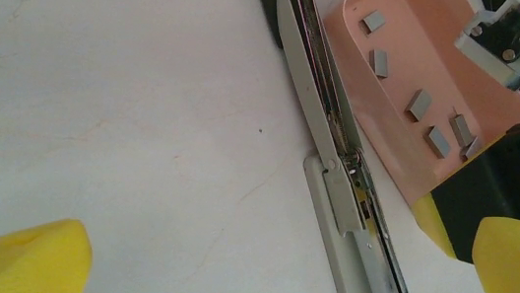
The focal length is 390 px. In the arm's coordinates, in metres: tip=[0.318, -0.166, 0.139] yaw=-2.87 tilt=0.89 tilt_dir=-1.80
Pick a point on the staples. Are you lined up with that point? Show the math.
Staples: at (417, 104)
Spot straight below the gripper: (160, 228)
Gap right in the picture ≈ 0.187 m
Gap up in the picture ≈ 0.087 m
Picture right, in the arm's axes = (cos(yaw), sin(yaw)) = (cos(-2.87), sin(-2.87)) = (-0.963, -0.268)
Picture up, in the arm's axes = (-sin(yaw), cos(yaw)) = (0.268, -0.963)
Move = gap right × picture right + gap up × picture up = 0.187 × (-0.963, -0.268) + 0.087 × (0.268, -0.963) = (-0.157, -0.134) m
Target = tip + move = (0.318, -0.166) + (-0.157, -0.134) = (0.161, -0.300) m
Distance to move = √((-0.157)² + (-0.134)²) = 0.206 m
Lined up (within 0.02 m)? 0.206 ≥ 0.02, so no
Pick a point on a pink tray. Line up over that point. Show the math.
Pink tray: at (432, 25)
Spot straight below the gripper: (160, 228)
Gap right in the picture ≈ 0.210 m
Gap up in the picture ≈ 0.156 m
Picture right, in the arm's axes = (cos(yaw), sin(yaw)) = (cos(-2.87), sin(-2.87)) = (-0.963, -0.268)
Picture up, in the arm's axes = (-sin(yaw), cos(yaw)) = (0.268, -0.963)
Move = gap right × picture right + gap up × picture up = 0.210 × (-0.963, -0.268) + 0.156 × (0.268, -0.963) = (-0.160, -0.207) m
Target = tip + move = (0.318, -0.166) + (-0.160, -0.207) = (0.158, -0.373) m
Distance to move = √((-0.160)² + (-0.207)²) = 0.262 m
Lined up to begin with (within 0.02 m)? 0.262 ≥ 0.02, so no
